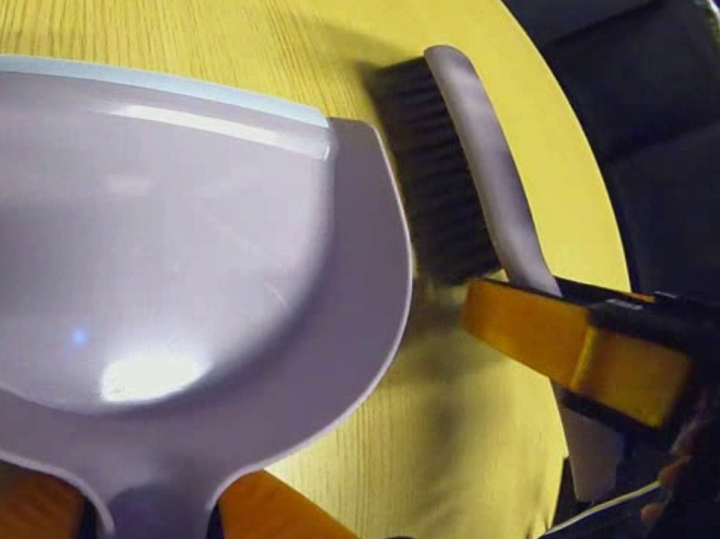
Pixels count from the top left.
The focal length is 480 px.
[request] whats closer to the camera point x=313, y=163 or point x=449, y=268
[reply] point x=313, y=163
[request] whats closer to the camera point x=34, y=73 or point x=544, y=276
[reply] point x=34, y=73
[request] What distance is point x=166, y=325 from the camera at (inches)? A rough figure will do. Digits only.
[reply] 6
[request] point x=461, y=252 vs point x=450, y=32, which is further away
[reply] point x=450, y=32
